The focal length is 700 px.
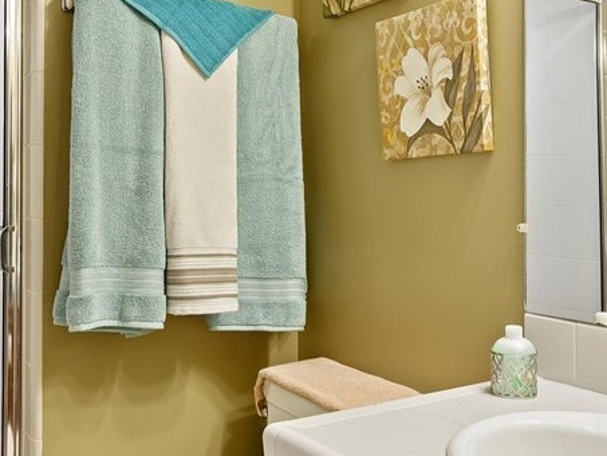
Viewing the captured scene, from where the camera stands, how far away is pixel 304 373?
1606 millimetres

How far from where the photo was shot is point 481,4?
135cm

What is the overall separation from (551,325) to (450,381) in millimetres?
281

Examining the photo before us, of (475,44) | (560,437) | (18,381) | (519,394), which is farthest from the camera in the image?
(18,381)

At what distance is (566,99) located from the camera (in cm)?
122

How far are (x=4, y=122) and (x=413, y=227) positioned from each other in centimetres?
95

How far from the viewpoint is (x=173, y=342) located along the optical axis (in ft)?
5.75

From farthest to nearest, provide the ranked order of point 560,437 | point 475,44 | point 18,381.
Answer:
1. point 18,381
2. point 475,44
3. point 560,437

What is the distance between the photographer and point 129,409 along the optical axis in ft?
5.52

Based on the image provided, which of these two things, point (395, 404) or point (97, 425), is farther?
point (97, 425)

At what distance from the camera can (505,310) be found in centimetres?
132

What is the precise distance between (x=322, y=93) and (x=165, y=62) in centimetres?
45

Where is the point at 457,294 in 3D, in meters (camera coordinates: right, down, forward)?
(0.31, 0.14, 1.42)

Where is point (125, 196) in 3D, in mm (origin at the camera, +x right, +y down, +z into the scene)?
(-390, -68, 1535)

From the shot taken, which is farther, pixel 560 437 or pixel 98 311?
pixel 98 311

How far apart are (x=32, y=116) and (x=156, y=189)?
1.06 ft

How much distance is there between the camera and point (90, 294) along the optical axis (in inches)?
57.4

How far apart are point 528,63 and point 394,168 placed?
1.29 ft

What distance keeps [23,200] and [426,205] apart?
903 millimetres

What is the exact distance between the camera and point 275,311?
1707mm

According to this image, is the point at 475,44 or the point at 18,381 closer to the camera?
the point at 475,44

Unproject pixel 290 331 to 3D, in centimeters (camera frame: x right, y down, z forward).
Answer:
(-4, 28, 188)

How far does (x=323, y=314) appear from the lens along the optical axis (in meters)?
1.83
